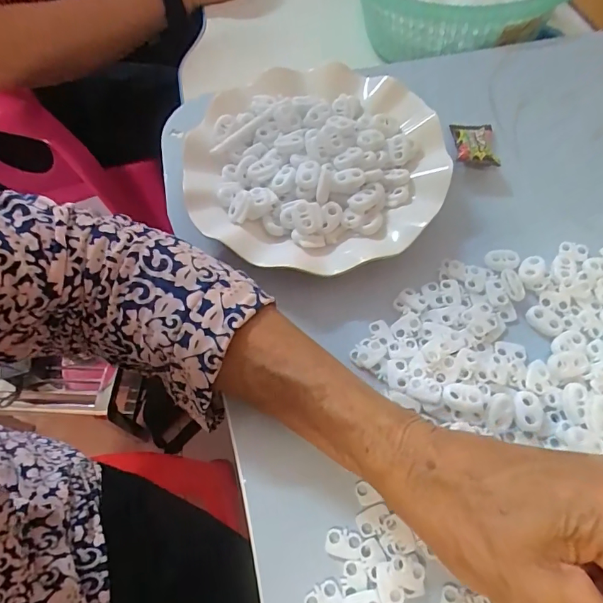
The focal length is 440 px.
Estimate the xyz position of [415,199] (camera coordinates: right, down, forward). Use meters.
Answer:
(0.078, -0.069, 0.302)

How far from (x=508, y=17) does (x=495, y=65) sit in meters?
0.070

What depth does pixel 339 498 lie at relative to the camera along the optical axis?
235mm

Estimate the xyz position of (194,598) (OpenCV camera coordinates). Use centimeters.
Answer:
(-8.7, 23.9, 35.6)

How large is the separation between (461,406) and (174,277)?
173mm

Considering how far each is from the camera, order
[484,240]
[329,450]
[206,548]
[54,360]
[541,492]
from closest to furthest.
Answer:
[541,492], [329,450], [484,240], [206,548], [54,360]

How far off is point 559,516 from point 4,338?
0.259 m

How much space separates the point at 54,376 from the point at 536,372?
83.7 centimetres

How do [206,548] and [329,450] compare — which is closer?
[329,450]

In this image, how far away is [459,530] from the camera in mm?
165

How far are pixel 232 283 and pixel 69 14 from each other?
535 millimetres

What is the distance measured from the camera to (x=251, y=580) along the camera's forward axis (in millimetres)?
373

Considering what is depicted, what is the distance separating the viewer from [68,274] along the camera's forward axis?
236 millimetres

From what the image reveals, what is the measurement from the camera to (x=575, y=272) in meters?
0.286

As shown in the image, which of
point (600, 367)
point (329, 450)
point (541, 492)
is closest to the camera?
point (541, 492)

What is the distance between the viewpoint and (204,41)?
57.4cm

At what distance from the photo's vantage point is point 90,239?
24.3 centimetres

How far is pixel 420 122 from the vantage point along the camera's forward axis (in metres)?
0.325

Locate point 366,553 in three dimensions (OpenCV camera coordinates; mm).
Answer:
(32, 126, 221)

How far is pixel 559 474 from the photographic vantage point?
0.162 metres

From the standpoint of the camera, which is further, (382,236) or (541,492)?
(382,236)

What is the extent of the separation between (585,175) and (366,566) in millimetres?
314

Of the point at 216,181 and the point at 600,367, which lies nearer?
the point at 600,367
